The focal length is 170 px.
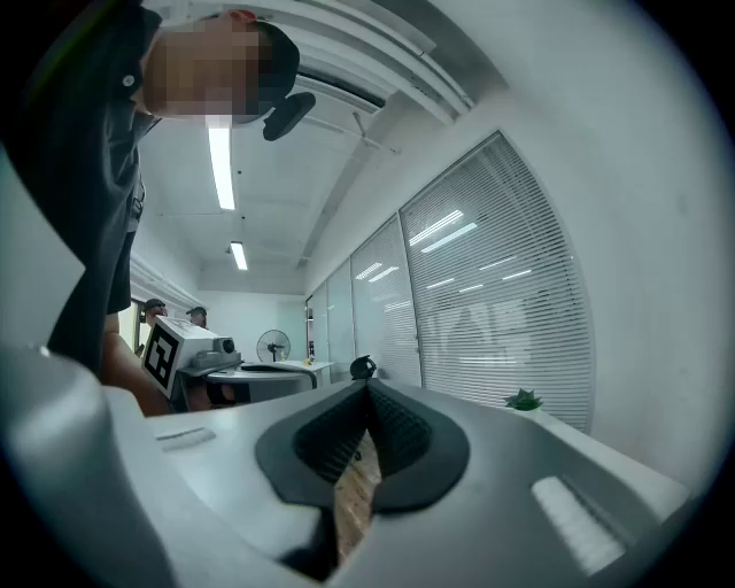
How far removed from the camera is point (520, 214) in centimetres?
66.9

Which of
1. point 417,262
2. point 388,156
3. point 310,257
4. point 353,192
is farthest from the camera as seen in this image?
point 310,257

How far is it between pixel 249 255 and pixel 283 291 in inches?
48.83

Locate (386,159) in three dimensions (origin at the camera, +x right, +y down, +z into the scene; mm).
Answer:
(189, -1396, 1570)

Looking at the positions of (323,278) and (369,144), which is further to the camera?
(323,278)

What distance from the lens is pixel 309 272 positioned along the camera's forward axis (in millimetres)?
4215

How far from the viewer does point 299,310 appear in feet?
14.563

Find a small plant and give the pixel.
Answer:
(525,400)

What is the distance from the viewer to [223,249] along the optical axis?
3282 mm

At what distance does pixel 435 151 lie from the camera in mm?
1059

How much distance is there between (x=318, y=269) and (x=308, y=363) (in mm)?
1901

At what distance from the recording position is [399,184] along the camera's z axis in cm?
142.7

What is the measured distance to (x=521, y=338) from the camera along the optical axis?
2.213 feet

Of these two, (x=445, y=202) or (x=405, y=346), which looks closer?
(x=445, y=202)

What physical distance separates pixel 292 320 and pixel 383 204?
381.0cm

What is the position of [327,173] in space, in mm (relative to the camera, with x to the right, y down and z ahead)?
(-542, -1565, 2030)

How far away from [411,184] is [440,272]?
0.795 metres

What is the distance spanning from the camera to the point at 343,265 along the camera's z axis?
2487 mm
